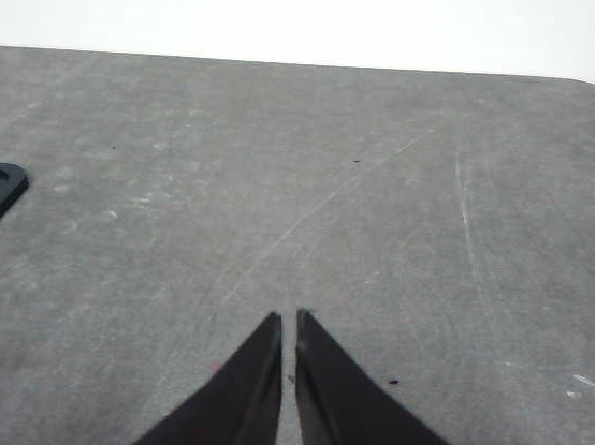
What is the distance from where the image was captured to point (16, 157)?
420 mm

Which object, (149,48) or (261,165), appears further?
(149,48)

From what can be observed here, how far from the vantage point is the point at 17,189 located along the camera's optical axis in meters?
0.369

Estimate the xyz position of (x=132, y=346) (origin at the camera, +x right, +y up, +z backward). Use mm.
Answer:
(-89, -67, -262)

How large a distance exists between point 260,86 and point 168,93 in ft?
0.378

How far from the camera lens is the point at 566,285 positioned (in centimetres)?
33.0

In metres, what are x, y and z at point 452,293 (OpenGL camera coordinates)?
(0.100, -0.046, -0.316)

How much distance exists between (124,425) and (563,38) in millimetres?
720

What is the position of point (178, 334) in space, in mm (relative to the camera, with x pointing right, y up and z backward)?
(-66, -62, -272)

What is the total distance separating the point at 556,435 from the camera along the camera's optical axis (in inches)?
9.38

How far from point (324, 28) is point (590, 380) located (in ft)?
1.786

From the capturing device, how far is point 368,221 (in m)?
0.376

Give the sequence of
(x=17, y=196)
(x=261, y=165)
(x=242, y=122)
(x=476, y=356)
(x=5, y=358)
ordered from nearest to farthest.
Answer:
(x=5, y=358)
(x=476, y=356)
(x=17, y=196)
(x=261, y=165)
(x=242, y=122)

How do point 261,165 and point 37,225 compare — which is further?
point 261,165

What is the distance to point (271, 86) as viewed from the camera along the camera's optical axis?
0.610m

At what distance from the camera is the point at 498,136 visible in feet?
1.727

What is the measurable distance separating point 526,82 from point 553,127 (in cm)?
16.4

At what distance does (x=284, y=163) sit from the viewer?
1.454ft

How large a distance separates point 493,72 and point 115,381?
657 mm

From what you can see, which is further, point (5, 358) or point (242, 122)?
point (242, 122)

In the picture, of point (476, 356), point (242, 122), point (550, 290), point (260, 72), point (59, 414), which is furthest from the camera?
point (260, 72)

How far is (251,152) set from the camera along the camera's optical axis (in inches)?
18.00

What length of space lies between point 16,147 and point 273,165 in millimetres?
232
